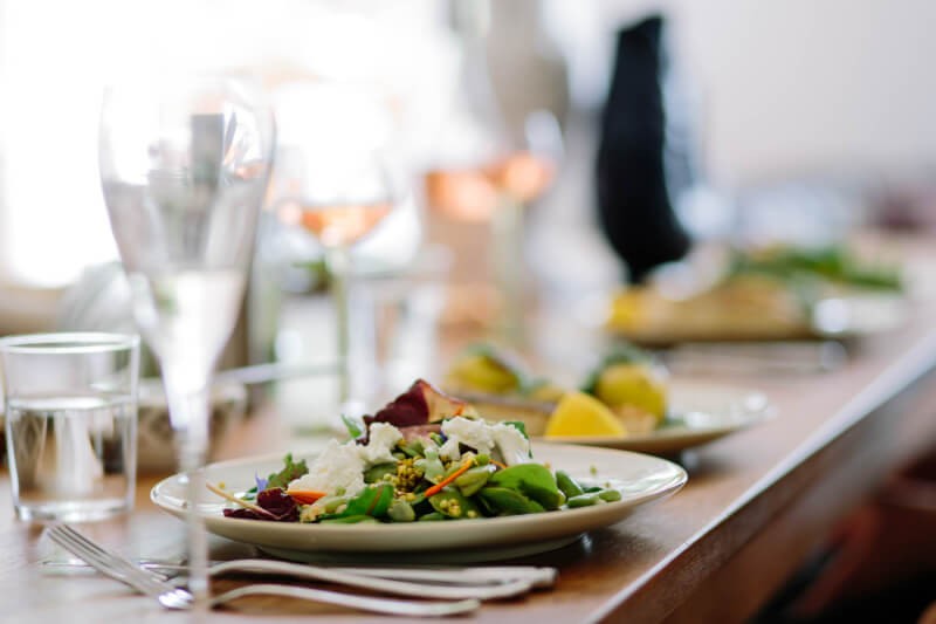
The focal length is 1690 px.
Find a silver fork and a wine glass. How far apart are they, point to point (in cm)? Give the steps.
Silver fork: at (377, 577), depth ~ 73.9 cm
Wine glass: at (184, 239), depth ~ 69.9 cm
Offset in the image plane ~ 16.5 cm
Depth offset = 73.9 - 69.9 = 4.0 cm
Total distance = sqrt(offset in the image plane**2 + depth offset**2) = sqrt(16.5**2 + 4.0**2) = 17.0 cm
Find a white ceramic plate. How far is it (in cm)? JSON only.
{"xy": [440, 536], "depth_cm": 74.1}
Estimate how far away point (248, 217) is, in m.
0.722
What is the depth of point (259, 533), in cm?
76.0
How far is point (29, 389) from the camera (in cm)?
93.7
